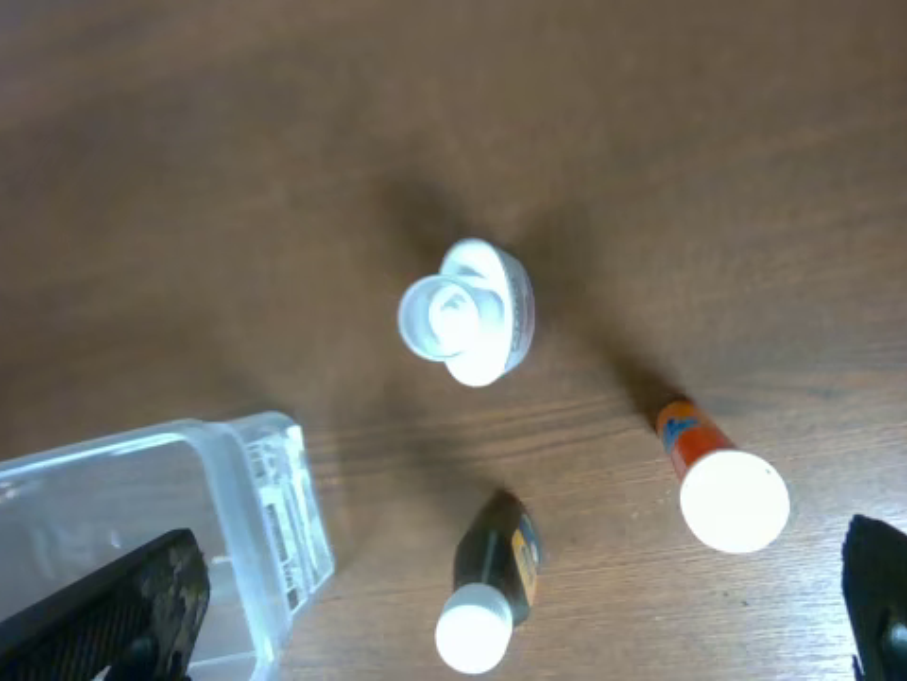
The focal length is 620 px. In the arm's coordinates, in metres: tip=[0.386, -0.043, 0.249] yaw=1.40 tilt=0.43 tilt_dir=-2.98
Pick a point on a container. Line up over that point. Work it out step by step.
Container: pixel (734, 488)
Spot straight below the gripper: (568, 390)
Gap right in the picture: about 0.061 m
Gap up in the picture: about -0.018 m
Picture right, in the arm's axes = (cos(yaw), sin(yaw)) = (cos(1.40), sin(1.40)) = (0.170, 0.985)
Picture up, in the arm's axes = (-sin(yaw), cos(yaw)) = (-0.985, 0.170)
Move = gap right * picture right + gap up * picture up = 0.061 * (0.170, 0.985) + (-0.018) * (-0.985, 0.170) = (0.028, 0.057) m
Target = tip + move = (0.386, -0.043) + (0.028, 0.057) = (0.414, 0.014) m
Length of the move = sqrt(0.028^2 + 0.057^2) = 0.064 m
Lined up to begin with (within 0.02 m)? 0.064 >= 0.02, so no
